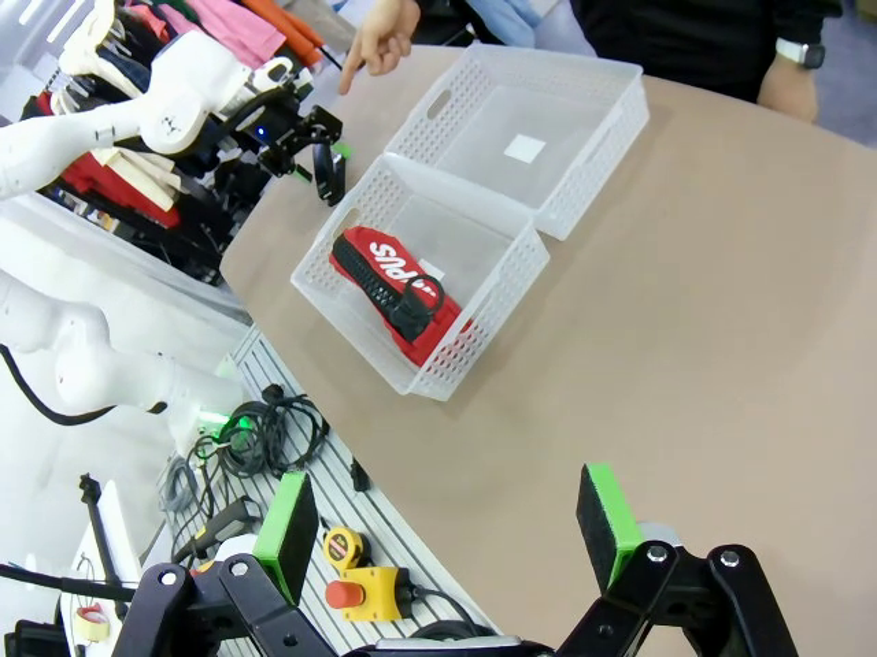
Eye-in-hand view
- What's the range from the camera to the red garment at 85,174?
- Approx. 59.2 inches
